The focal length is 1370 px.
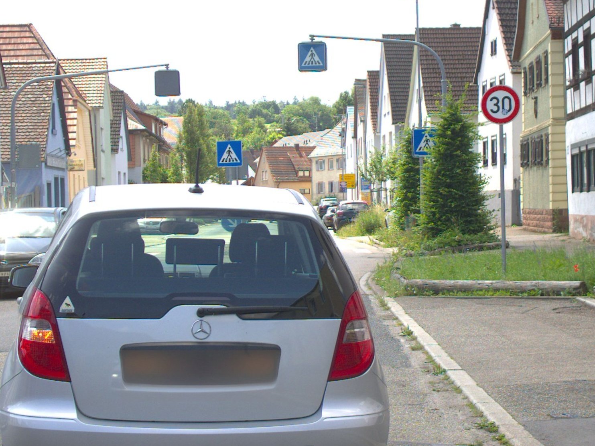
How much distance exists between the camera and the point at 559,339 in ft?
46.6

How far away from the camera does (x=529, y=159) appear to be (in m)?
55.3

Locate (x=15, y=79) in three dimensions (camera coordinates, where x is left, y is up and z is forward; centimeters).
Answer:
(908, 461, 4410)

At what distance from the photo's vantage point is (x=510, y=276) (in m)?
20.5

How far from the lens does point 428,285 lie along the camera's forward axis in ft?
68.6

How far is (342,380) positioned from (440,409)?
4487mm

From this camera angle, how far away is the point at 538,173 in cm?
5050

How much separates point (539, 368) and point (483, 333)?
3.28m

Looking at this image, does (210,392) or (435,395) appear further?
(435,395)

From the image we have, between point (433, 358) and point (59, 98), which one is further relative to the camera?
point (59, 98)

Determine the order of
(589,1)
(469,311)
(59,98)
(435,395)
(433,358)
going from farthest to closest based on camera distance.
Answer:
(59,98)
(589,1)
(469,311)
(433,358)
(435,395)

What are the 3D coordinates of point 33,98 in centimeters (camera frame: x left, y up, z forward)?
(995, 465, 5154)

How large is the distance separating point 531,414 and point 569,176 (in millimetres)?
34796

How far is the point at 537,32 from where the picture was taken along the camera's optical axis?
166ft

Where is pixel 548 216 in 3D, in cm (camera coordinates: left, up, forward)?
(-865, 22, 4758)

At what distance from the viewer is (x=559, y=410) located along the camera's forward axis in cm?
974

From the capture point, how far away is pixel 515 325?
15882 millimetres

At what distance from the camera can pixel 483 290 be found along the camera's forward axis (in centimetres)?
2018

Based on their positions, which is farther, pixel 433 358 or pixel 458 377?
pixel 433 358

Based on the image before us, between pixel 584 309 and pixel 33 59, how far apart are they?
3834cm

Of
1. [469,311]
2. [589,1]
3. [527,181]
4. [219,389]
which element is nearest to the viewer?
[219,389]

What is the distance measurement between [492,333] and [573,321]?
1.40m

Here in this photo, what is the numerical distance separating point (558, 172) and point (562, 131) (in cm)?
187
